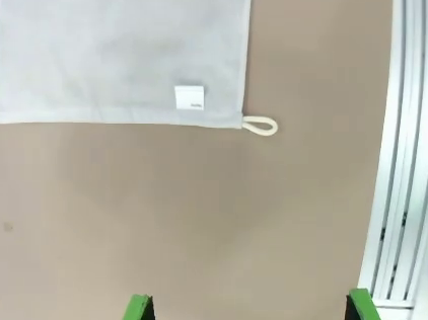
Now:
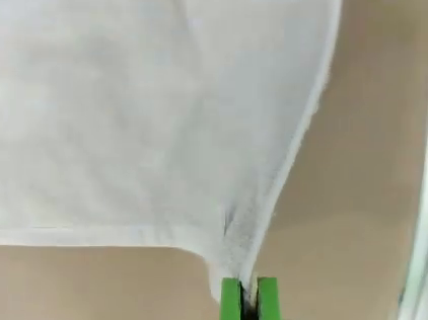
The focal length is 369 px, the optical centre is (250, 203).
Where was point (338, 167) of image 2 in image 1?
[318, 70]
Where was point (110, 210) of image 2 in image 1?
[149, 102]
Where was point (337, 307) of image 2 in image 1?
[323, 189]
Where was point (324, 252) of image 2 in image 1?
[309, 138]
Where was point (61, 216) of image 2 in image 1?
[113, 108]
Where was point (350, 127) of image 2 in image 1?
[326, 39]
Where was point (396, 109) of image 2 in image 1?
[364, 27]
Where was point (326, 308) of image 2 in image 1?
[313, 189]
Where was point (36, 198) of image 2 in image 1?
[95, 97]
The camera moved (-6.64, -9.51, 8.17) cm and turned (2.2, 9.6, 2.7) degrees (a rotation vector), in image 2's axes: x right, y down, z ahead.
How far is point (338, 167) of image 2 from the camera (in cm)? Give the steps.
Match in image 1: (318, 70)
Lens distortion: too large to triangulate
Estimated depth: about 28.2 cm
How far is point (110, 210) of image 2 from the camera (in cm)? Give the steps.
Match in image 1: (149, 102)
Lens distortion: too large to triangulate
Estimated depth: about 28.2 cm
